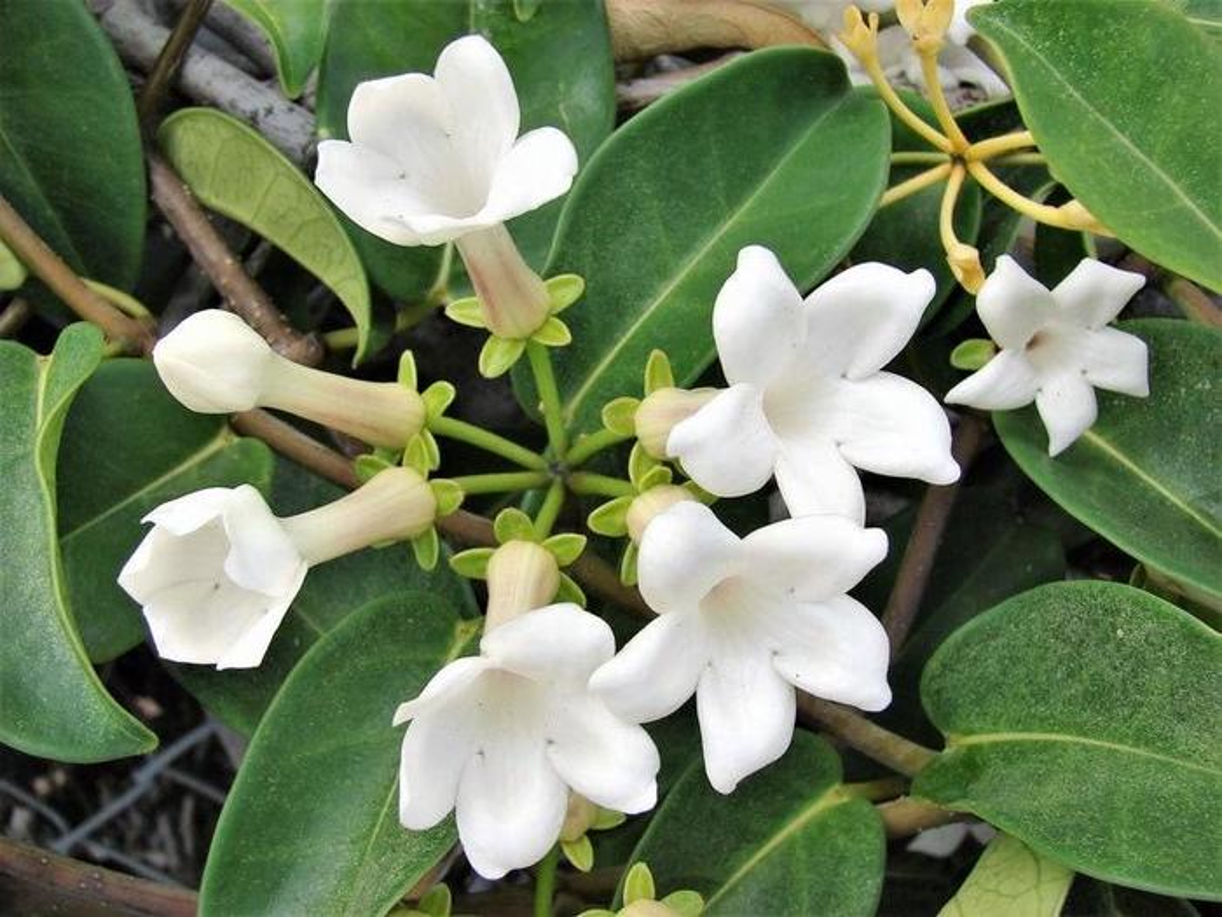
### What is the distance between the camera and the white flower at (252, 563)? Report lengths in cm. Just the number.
29.4

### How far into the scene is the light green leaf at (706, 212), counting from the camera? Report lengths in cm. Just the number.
34.7

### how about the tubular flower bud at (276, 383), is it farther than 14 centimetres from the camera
Yes

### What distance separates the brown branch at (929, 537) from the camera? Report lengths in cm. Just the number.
36.0

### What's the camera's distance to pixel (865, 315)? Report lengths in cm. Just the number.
30.6

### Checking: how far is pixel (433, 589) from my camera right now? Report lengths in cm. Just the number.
35.0

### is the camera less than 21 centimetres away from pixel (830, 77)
No

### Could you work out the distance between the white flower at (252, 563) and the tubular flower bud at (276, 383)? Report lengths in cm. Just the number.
3.3

